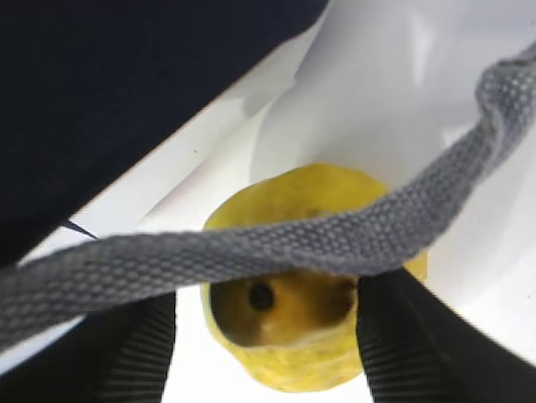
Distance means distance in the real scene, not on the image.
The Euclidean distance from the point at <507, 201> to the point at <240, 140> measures 11 cm.
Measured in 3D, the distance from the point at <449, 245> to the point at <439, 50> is 7 cm.
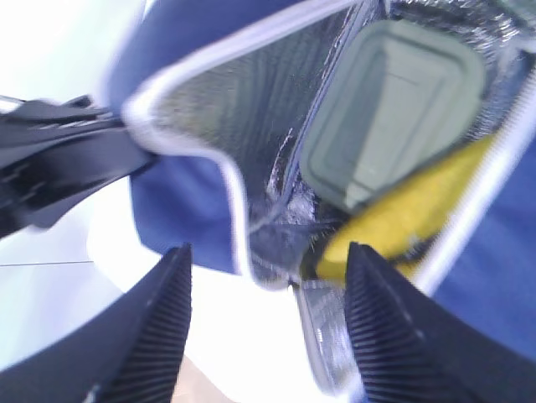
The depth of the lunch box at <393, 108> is 30 cm.
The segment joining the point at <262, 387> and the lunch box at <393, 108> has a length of 28 cm.
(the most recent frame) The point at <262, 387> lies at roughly 39 cm from the camera.
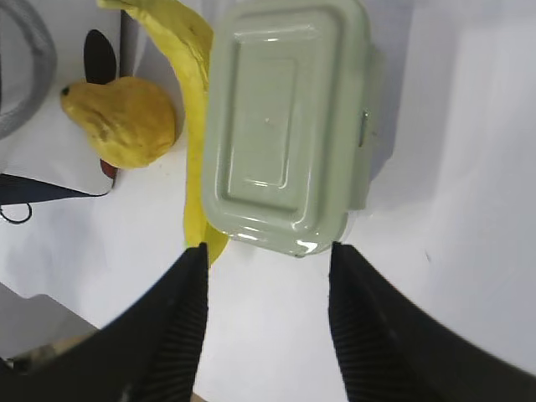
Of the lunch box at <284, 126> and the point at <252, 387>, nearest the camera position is the lunch box at <284, 126>.
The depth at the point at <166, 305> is 8 cm.
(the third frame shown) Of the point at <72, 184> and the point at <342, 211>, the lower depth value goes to the point at <342, 211>.
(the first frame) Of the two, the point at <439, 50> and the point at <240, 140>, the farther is the point at <240, 140>.
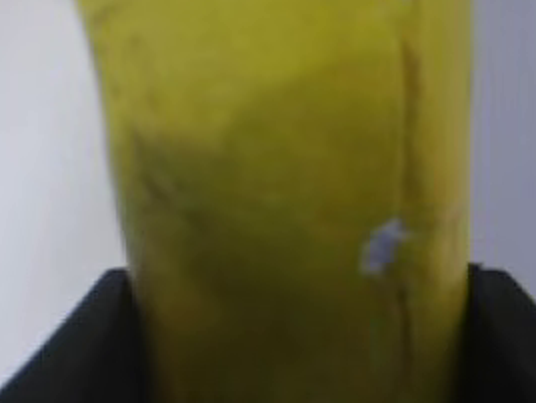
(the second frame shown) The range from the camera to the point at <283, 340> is 37 cm.
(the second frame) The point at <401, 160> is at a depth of 29 cm.
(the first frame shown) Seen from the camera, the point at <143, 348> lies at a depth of 9 cm.
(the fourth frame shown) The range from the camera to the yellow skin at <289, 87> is 9 cm.
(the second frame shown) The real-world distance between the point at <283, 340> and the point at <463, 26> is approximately 29 cm.
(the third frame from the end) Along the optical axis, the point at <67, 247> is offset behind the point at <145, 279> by 61 cm.
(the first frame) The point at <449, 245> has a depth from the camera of 18 cm.
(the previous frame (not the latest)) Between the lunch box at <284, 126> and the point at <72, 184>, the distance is 24 cm.
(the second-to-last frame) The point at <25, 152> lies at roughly 33 cm from the camera.
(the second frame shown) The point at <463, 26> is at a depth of 26 cm.
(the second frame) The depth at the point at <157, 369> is 9 cm.
